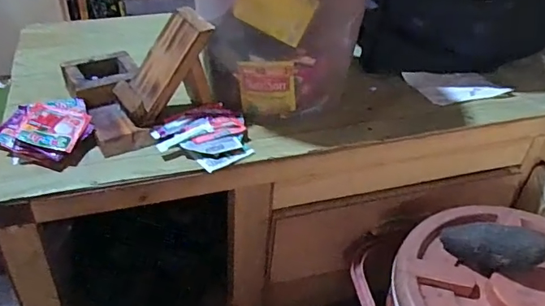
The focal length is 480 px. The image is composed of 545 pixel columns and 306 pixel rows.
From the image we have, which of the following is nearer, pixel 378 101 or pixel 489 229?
pixel 489 229

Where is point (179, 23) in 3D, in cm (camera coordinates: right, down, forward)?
(-12.2, -16.8, 61.2)

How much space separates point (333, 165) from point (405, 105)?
15.5cm

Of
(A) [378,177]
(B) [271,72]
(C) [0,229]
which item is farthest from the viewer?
(A) [378,177]

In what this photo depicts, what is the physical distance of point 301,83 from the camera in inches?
25.15

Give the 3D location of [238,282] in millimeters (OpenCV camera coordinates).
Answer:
(-52, 194, 712)

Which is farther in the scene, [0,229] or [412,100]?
[412,100]

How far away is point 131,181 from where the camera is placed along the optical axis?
1.834 ft

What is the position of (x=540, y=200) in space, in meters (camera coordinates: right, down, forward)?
(0.419, 0.075, 0.772)

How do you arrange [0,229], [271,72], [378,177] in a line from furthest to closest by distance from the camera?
[378,177]
[271,72]
[0,229]

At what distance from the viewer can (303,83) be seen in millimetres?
641

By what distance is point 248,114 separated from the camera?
0.657 meters

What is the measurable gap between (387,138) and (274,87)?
0.554ft

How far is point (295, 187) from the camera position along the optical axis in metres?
0.640

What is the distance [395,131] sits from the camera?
66.3 centimetres

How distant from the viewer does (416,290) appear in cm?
56.4

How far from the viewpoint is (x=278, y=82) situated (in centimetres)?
61.6

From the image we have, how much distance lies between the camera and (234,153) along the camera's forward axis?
0.595 m

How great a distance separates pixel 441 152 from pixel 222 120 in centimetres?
31.3

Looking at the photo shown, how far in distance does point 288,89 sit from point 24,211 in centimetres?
35.1

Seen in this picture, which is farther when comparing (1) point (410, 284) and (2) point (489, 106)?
(2) point (489, 106)

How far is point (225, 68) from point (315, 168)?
18.0 cm

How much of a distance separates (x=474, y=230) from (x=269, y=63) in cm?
31.7
